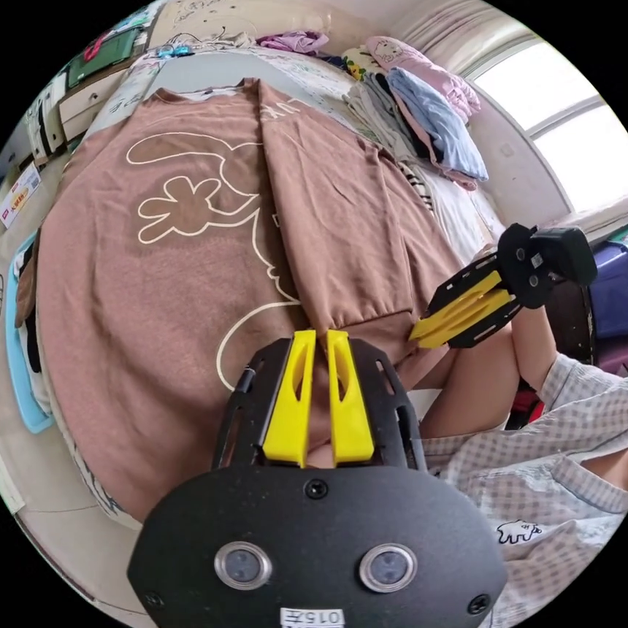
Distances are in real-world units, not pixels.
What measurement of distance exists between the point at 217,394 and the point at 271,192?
0.837 ft

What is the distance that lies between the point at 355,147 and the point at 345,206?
233 millimetres

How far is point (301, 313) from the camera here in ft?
0.719

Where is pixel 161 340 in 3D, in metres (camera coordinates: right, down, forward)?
(-0.143, 0.023, 0.160)

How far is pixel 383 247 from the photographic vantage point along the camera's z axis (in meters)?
0.299

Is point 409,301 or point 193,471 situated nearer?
point 193,471

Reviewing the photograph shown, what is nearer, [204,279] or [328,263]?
[204,279]

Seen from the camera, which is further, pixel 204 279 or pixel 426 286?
pixel 426 286

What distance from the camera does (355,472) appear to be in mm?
46

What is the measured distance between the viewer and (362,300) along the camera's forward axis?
0.837 ft

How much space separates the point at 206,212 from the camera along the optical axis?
0.211 metres

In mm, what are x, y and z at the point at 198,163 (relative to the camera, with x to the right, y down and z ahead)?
(-168, -220, 225)

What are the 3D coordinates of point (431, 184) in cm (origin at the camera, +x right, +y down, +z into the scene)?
(33.9, -38.9, 47.7)

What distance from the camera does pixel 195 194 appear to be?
212 millimetres

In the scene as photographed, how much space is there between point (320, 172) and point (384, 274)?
7.89 inches

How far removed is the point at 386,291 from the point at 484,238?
0.776 meters

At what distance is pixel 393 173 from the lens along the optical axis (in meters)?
0.419

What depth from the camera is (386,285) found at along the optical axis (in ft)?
0.913

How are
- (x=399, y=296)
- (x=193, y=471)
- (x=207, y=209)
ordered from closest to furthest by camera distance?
1. (x=193, y=471)
2. (x=207, y=209)
3. (x=399, y=296)

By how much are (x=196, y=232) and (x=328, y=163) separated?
262 millimetres

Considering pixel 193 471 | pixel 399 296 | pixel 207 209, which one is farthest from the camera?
pixel 399 296

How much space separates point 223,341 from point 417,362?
0.871ft

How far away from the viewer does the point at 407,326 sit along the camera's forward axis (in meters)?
0.275
